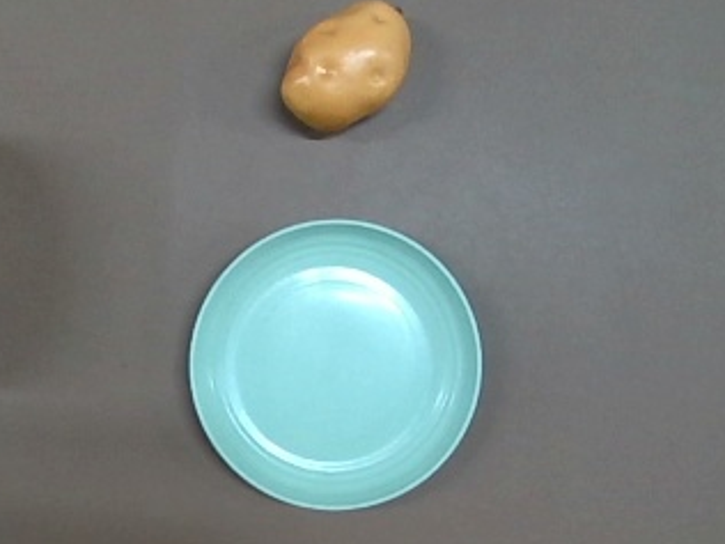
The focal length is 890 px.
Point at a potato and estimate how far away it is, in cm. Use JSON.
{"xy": [352, 60], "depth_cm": 55.1}
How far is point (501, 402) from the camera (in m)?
0.62
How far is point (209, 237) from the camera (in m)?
0.61
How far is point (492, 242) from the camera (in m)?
0.61
